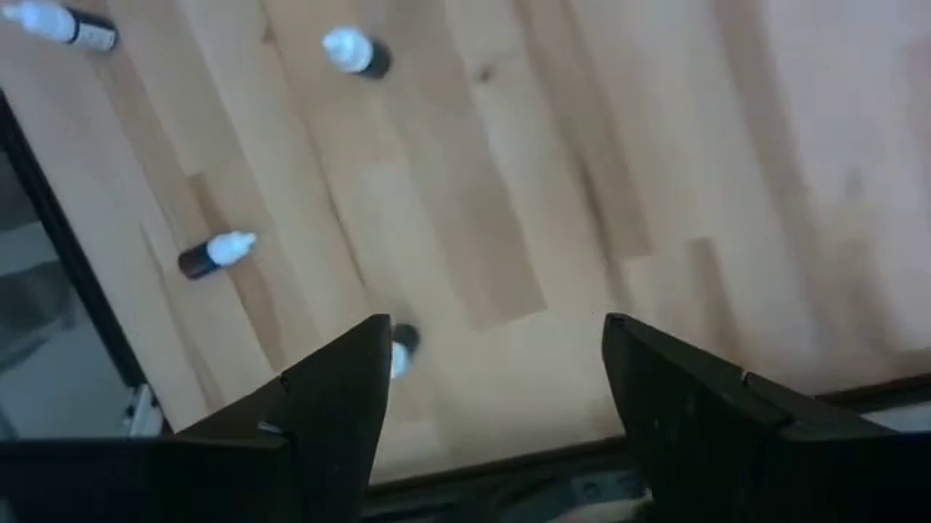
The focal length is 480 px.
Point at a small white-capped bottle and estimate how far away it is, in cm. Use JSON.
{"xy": [357, 53], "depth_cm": 20.8}
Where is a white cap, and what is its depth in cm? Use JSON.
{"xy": [227, 246], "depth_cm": 26.8}
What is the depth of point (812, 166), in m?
0.214
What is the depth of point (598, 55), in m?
0.222
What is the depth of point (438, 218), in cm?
25.6
